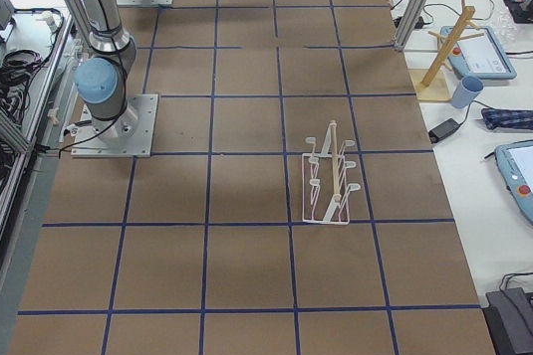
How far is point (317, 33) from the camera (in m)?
1.454
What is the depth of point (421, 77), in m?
1.416
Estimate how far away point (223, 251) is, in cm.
102.5
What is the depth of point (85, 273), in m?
0.996
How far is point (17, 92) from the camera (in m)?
2.136
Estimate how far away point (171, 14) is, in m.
1.515
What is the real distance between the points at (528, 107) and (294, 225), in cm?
103.2
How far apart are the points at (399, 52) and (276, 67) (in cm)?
47.4
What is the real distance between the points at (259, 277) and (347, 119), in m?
0.612
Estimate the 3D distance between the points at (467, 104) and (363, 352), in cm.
98.2
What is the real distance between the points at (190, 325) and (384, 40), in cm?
123.6
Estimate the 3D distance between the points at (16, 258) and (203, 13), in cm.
149.7
